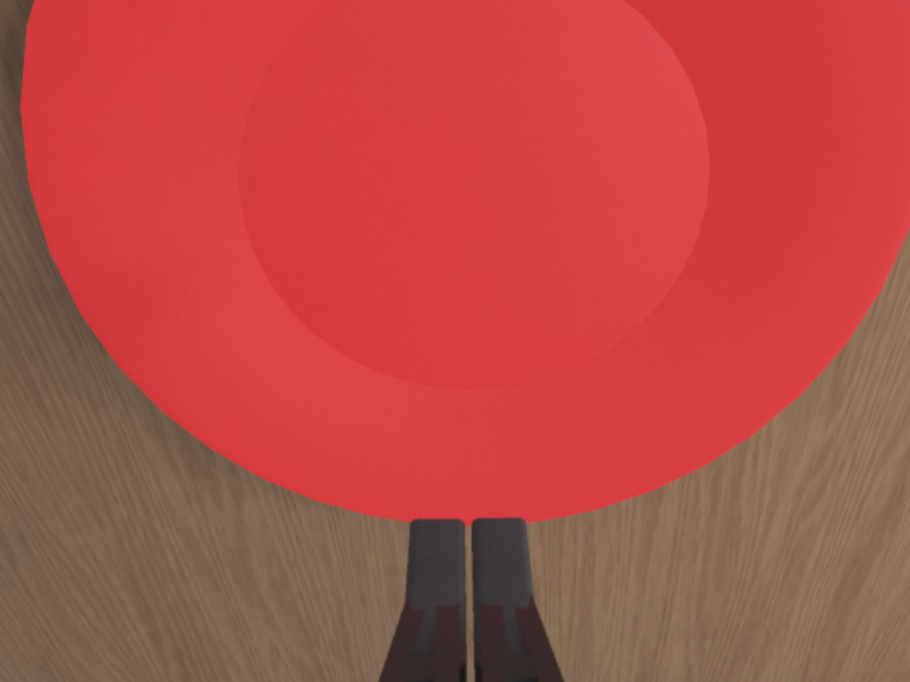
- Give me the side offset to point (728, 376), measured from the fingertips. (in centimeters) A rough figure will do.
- 9 centimeters right
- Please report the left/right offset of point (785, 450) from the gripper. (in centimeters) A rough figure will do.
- 13 centimeters right
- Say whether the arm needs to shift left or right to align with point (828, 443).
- right
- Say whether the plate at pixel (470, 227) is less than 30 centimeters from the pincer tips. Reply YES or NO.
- YES
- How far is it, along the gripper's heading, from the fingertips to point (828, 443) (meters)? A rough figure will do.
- around 0.14 meters
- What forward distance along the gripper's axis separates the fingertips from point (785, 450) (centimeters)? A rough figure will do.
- around 14 centimeters
